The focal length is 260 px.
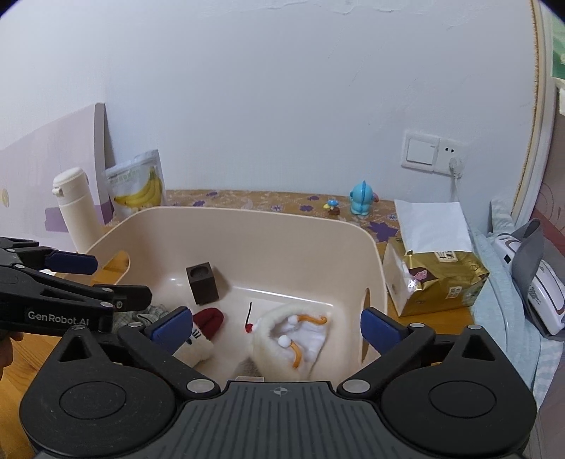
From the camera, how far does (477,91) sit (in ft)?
1.32

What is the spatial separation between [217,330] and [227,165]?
44.7 centimetres

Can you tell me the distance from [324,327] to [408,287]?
116mm

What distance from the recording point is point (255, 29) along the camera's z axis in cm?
42.0

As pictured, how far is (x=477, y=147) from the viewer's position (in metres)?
0.48

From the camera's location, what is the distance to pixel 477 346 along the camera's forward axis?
7.1 centimetres

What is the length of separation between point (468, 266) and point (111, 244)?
0.46 metres

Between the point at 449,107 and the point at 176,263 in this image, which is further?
the point at 449,107

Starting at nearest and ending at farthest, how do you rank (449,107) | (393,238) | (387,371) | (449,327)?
(387,371) < (449,327) < (393,238) < (449,107)

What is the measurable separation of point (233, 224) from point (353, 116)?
1.292 feet

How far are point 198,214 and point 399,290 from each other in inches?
10.75

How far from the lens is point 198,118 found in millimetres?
558

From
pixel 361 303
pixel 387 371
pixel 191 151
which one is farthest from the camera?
pixel 191 151

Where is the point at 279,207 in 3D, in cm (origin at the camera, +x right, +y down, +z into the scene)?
(-0.3, -9.0, 56.9)

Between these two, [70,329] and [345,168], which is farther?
[345,168]

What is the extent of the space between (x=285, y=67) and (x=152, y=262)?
46.7cm

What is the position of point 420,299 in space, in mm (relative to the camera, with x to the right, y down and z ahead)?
(174, 63, 291)

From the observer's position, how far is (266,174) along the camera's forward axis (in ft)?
2.04

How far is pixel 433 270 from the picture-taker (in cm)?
28.5

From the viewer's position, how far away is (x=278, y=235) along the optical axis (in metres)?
0.30

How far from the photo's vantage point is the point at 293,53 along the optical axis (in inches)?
17.60

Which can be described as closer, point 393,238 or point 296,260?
point 296,260

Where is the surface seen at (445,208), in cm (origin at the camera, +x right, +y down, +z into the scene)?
(24.8, -6.0, 34.0)
